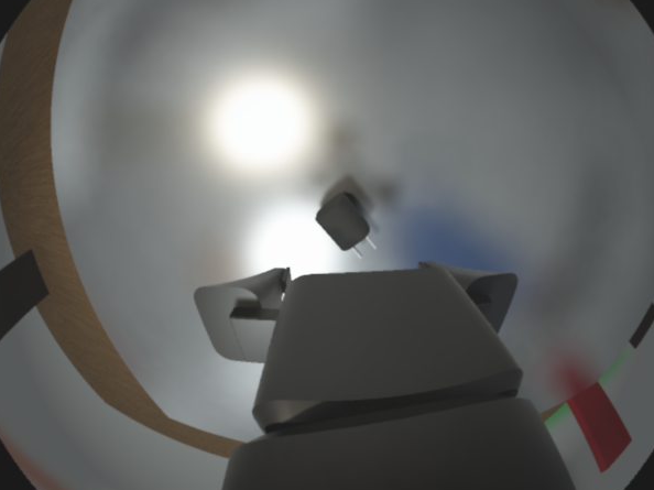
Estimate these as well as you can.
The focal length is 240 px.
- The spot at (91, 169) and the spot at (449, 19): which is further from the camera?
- The spot at (91, 169).
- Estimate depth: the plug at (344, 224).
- Approx. 14.9 centimetres.
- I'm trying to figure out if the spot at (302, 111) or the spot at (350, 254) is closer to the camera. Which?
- The spot at (302, 111).
